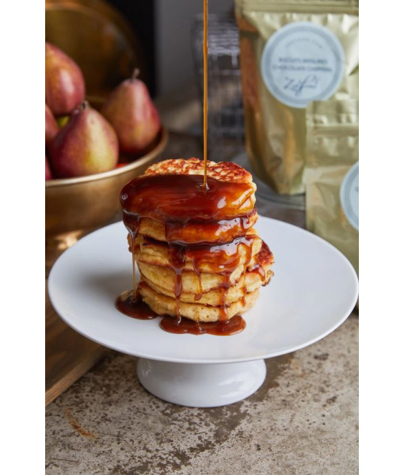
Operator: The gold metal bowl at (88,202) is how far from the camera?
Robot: 37.1 in
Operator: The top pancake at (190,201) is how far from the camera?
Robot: 29.7 in
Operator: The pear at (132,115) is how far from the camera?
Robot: 39.9 in
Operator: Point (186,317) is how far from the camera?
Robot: 31.2 in
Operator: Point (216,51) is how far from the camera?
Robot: 47.0 in
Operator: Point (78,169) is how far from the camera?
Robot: 37.4 in
